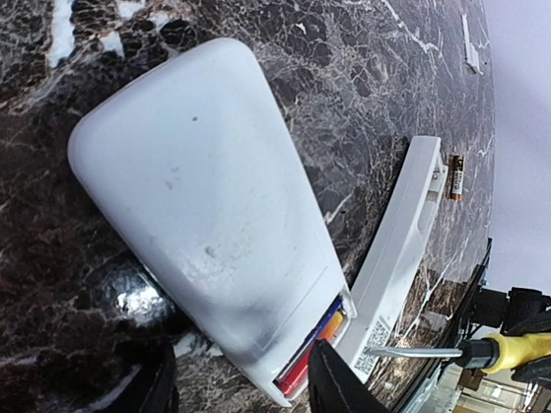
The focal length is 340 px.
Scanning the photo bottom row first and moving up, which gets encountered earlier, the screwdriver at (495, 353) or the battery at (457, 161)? The screwdriver.
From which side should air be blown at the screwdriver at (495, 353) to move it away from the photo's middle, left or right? Left.
